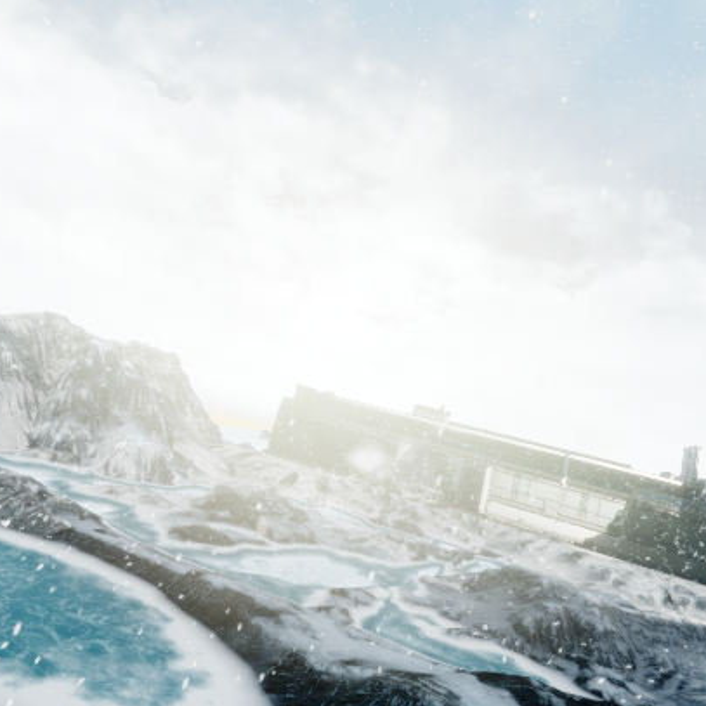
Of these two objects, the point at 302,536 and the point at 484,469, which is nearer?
the point at 302,536

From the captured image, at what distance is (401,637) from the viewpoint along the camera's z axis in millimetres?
14564

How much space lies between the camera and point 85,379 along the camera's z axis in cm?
2670

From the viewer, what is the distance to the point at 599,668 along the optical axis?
14.3 m

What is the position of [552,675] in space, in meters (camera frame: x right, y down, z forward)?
(4.70, 7.62, 14.06)

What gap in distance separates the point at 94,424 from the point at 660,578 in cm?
2788

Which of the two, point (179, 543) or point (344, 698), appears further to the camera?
point (179, 543)

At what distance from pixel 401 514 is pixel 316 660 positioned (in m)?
19.4

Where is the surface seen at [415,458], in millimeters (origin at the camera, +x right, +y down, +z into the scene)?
(4627, 7930, 42966)

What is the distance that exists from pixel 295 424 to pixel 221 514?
1716 centimetres

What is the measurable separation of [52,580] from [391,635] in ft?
26.2

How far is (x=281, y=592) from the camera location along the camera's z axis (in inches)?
597

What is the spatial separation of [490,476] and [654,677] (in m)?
18.8

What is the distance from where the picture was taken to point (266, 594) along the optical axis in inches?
521

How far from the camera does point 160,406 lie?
3197cm

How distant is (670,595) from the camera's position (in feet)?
84.0

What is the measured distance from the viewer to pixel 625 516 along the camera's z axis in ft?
100

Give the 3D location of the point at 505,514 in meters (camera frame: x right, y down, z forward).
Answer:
(8.50, 9.00, 32.40)

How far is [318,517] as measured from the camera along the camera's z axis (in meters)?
24.8

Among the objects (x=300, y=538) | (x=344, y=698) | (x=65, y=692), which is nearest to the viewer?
(x=65, y=692)

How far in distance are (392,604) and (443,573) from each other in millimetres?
5719

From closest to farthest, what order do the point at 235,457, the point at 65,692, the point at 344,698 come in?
the point at 65,692 < the point at 344,698 < the point at 235,457

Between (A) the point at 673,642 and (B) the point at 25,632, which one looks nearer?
(B) the point at 25,632
